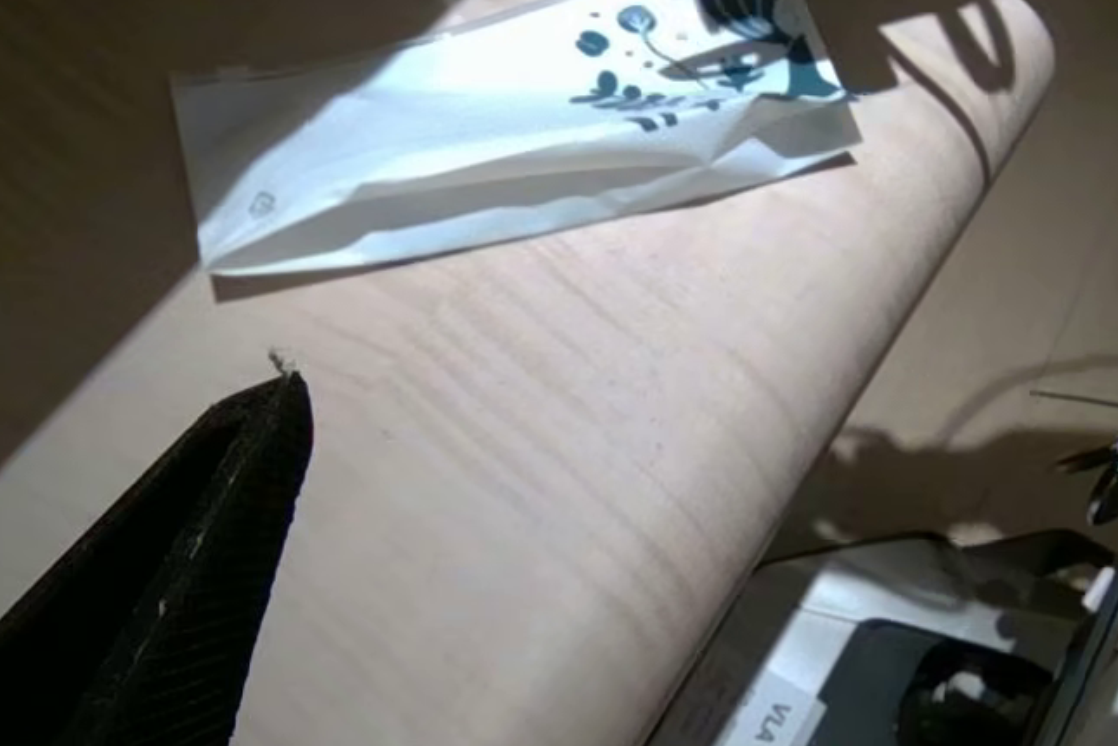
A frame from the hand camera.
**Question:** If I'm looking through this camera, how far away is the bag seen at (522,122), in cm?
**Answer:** 42.2

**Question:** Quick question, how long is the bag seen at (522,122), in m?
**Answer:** 0.245

